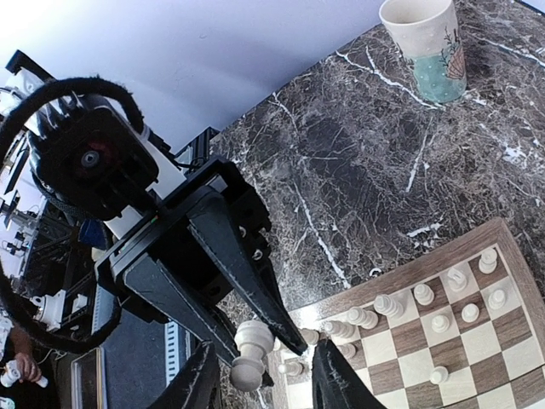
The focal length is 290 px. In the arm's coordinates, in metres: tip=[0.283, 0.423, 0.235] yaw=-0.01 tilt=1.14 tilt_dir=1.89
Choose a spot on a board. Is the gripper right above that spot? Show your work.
Board: at (490, 355)
Going straight down, the gripper lands at: (392, 358)
Error right in the picture: about 0.090 m
Error up in the picture: about -0.018 m
Picture right, in the arm's axes = (cos(yaw), sin(yaw)) = (cos(-0.01), sin(-0.01)) = (1.000, -0.010)
Picture up, in the arm's axes = (-sin(yaw), cos(yaw)) = (0.010, 1.000)
Move = error right * picture right + error up * picture up = 0.090 * (1.000, -0.010) + (-0.018) * (0.010, 1.000) = (0.090, -0.019) m
New position = tip + move = (0.283, 0.423) + (0.090, -0.019) = (0.373, 0.404) m
Length of the move = sqrt(0.090^2 + (-0.019)^2) = 0.092 m
Lined up (within 0.02 m)? 0.092 >= 0.02, so no
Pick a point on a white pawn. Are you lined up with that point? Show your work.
White pawn: at (360, 317)
Going straight down, the gripper lands at: (392, 358)
Error right in the picture: about -0.013 m
Error up in the picture: about 0.038 m
Picture right, in the arm's axes = (cos(yaw), sin(yaw)) = (cos(-0.01), sin(-0.01)) = (1.000, -0.010)
Picture up, in the arm's axes = (-sin(yaw), cos(yaw)) = (0.010, 1.000)
Move = error right * picture right + error up * picture up = -0.013 * (1.000, -0.010) + 0.038 * (0.010, 1.000) = (-0.013, 0.038) m
New position = tip + move = (0.283, 0.423) + (-0.013, 0.038) = (0.270, 0.461) m
Length of the move = sqrt((-0.013)^2 + 0.038^2) = 0.040 m
Lined up (within 0.02 m)? 0.040 >= 0.02, so no
